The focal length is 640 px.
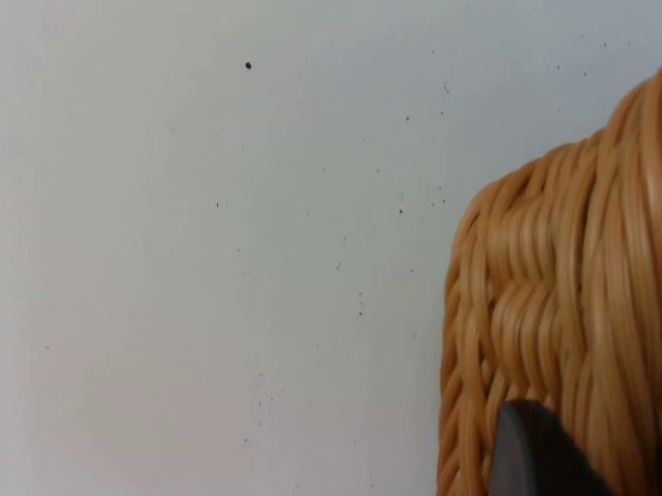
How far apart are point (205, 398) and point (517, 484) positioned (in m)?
0.14

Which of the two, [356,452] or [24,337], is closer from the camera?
[24,337]

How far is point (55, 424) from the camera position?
7.85 inches

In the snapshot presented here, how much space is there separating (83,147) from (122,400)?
0.269 ft

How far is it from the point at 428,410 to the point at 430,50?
0.15 metres

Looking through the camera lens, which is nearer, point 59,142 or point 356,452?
point 59,142

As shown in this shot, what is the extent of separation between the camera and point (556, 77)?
1.031ft

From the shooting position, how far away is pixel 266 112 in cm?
23.8

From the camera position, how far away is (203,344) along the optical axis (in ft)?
0.73

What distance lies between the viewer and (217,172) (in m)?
0.23

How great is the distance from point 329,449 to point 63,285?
0.11 m

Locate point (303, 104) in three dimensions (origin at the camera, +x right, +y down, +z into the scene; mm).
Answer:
(-11, -54, 246)

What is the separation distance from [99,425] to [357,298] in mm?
104

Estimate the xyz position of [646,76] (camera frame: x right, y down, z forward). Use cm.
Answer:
(16.7, -9.1, 34.7)

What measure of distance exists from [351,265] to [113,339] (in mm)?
93

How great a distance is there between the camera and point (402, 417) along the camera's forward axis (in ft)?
0.86

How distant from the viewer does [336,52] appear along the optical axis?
255 mm

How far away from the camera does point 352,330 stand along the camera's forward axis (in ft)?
0.83

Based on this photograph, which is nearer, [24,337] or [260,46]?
[24,337]

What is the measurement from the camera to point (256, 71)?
237 millimetres

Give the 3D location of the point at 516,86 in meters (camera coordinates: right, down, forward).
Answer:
(0.085, -0.074, 0.301)
